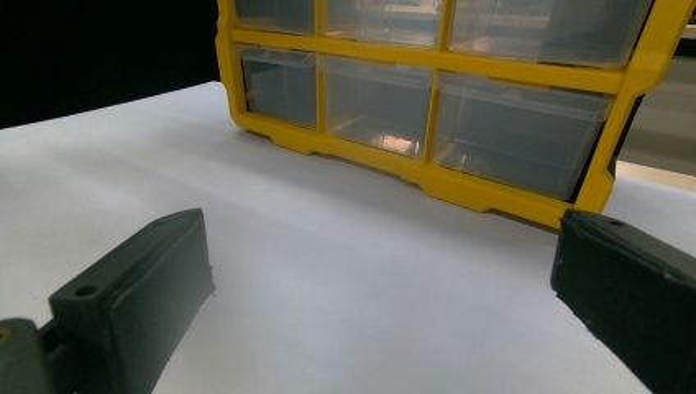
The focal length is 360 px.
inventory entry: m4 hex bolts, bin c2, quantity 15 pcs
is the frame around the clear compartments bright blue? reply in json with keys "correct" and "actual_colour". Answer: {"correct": false, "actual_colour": "yellow"}
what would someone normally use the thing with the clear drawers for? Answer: it's normally used for storing and sorting small parts like screws or craft bits.
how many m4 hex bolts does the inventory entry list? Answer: 15 pcs
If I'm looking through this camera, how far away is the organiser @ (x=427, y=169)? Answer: 31.6 centimetres.
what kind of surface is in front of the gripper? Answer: it's a plain, smooth white surface, like a tabletop.
